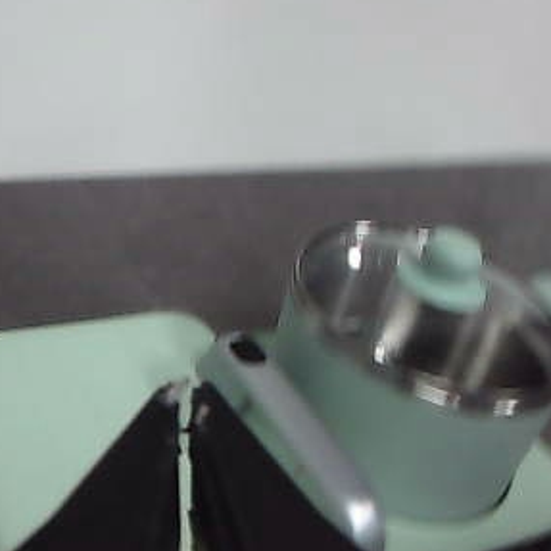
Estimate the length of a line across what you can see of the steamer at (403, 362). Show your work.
Real span ≈ 14.5 cm
Endpoints: (284, 305), (542, 429)
Apparent span = √((542 - 284)² + (429 - 305)²) = 286 px
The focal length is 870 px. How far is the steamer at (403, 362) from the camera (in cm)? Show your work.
Depth = focal length × real span / apparent span = 870 × 14.5 / 286 = 44.1 cm
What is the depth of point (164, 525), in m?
0.098
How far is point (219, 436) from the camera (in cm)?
10.2
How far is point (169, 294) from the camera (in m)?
0.696
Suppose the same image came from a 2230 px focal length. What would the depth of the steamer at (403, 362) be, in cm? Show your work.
Depth = focal length × real span / apparent span = 2230 × 14.5 / 286 = 113.1 cm
